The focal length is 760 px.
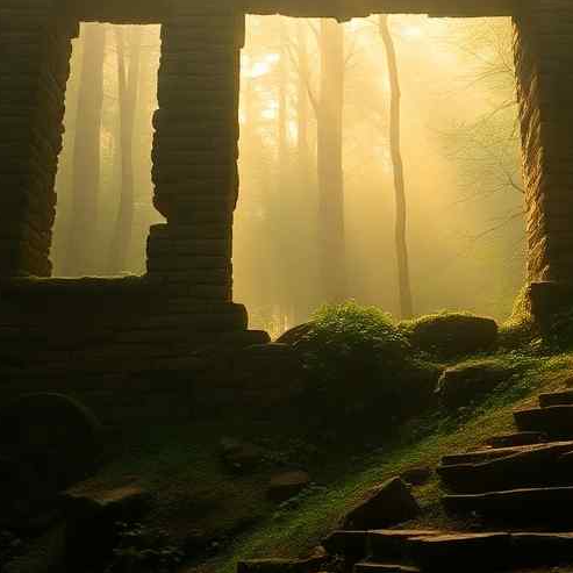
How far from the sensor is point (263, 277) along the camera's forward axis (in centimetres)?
3366

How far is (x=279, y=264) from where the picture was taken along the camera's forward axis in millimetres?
33203

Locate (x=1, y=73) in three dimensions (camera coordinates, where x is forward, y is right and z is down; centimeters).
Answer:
(846, -298, -228)

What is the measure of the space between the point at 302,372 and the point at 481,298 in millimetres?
20959

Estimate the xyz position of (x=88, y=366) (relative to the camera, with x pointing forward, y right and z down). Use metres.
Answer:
(7.90, -1.90, 0.77)

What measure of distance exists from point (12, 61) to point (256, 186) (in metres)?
28.2

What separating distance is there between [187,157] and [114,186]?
29.7 m

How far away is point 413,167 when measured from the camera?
33804 millimetres

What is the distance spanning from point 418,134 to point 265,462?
28180 millimetres

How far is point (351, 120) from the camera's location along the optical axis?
103ft

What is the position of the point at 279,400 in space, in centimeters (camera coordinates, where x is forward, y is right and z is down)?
(752, -4, 109)

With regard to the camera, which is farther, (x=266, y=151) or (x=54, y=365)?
(x=266, y=151)

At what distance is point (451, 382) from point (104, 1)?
6.02 meters

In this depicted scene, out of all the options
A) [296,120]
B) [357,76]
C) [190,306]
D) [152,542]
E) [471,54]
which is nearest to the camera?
[152,542]

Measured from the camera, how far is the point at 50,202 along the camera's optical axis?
9.07 meters

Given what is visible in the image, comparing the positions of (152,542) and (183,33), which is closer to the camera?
(152,542)

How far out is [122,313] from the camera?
7.97 metres

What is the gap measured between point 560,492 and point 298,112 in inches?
1161

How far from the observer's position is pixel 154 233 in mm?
8037

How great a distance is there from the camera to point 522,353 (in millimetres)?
7233

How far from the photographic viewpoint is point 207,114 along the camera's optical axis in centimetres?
819

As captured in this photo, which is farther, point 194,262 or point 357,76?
point 357,76

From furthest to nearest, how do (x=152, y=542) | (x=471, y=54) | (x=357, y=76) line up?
(x=357, y=76), (x=471, y=54), (x=152, y=542)
